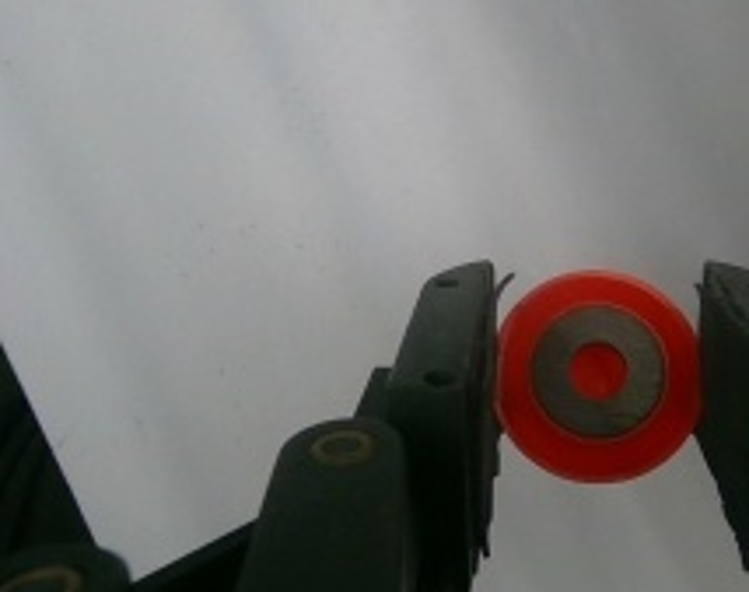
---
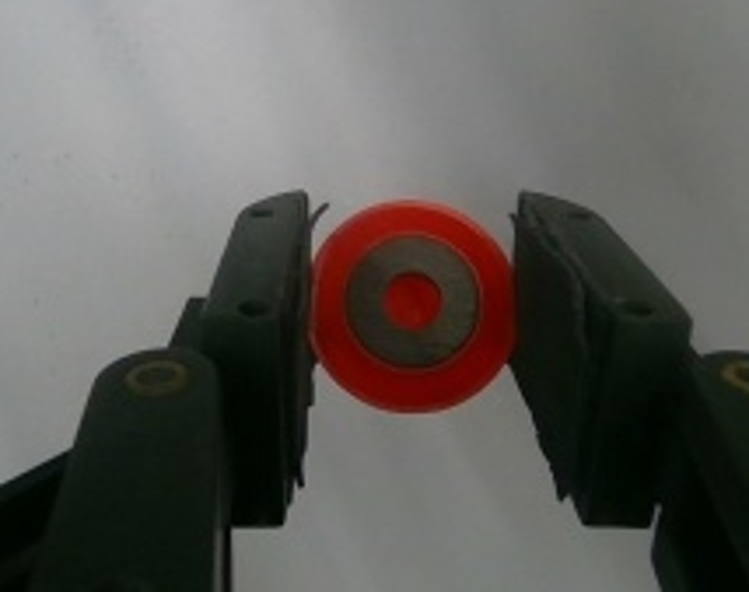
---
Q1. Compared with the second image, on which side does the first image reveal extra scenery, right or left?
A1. Left

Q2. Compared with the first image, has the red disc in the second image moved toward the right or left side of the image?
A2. Left

